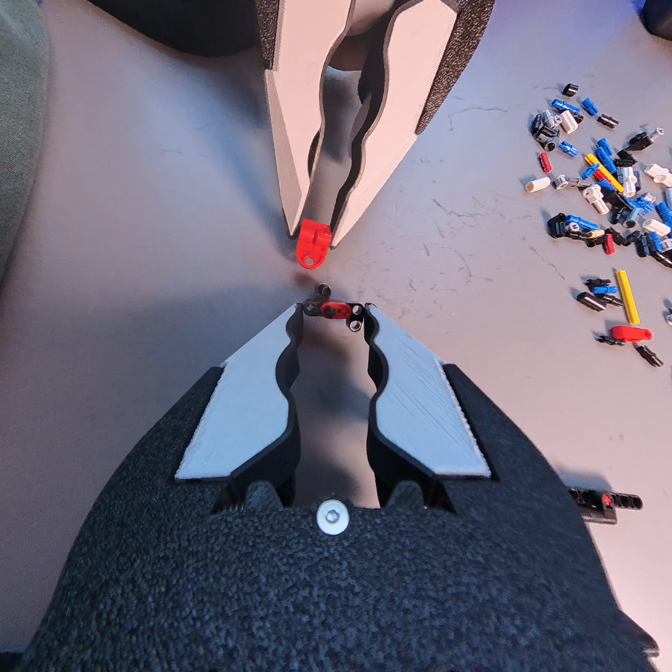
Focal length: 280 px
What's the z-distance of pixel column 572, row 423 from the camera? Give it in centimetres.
17.1 centimetres
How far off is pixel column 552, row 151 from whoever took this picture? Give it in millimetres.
224 millimetres
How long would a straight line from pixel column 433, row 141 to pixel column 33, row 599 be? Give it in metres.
0.326 metres
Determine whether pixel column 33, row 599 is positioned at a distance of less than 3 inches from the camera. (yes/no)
no
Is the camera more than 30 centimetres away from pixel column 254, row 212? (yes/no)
no
